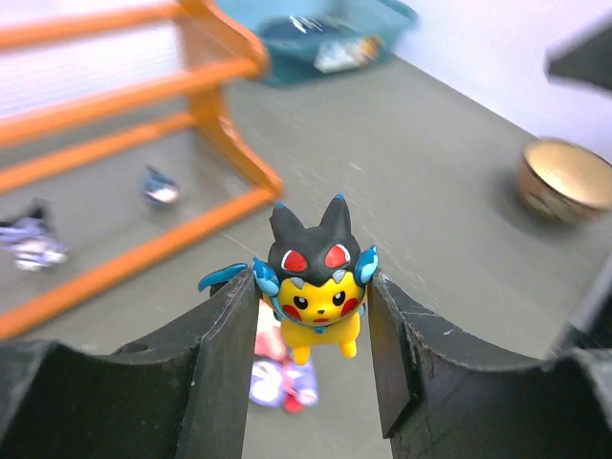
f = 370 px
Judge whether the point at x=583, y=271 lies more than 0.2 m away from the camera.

yes

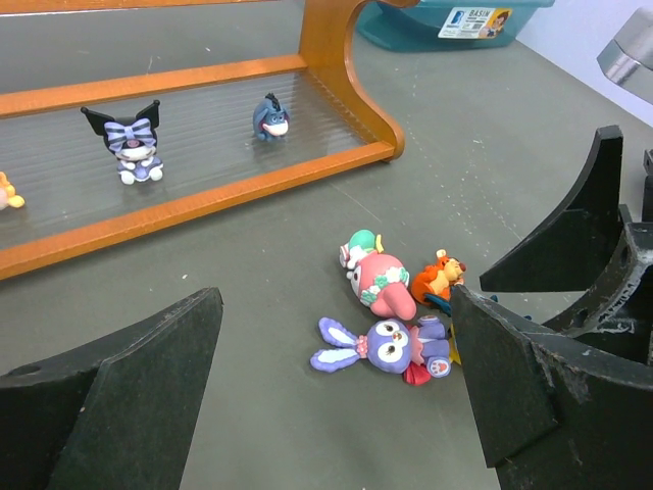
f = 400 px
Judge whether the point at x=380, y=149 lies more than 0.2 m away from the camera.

yes

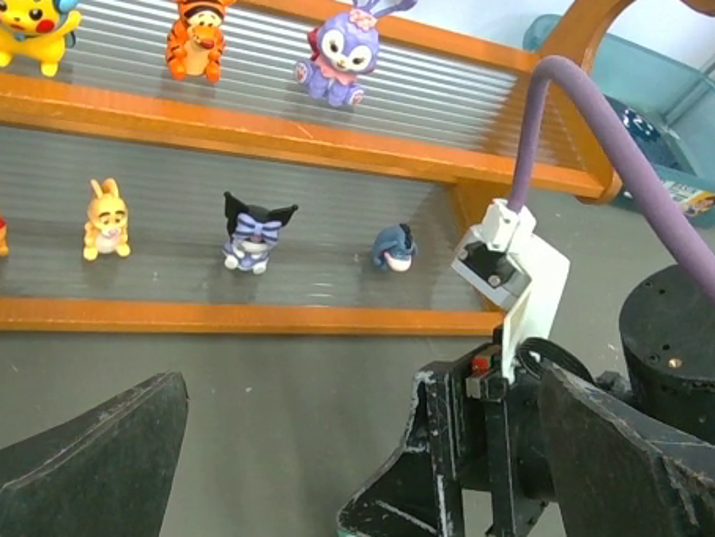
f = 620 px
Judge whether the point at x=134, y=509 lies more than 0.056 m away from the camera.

yes

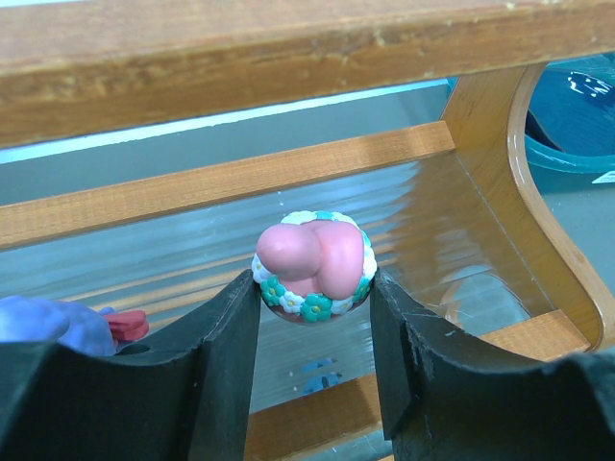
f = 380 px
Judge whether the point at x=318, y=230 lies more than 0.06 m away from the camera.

yes

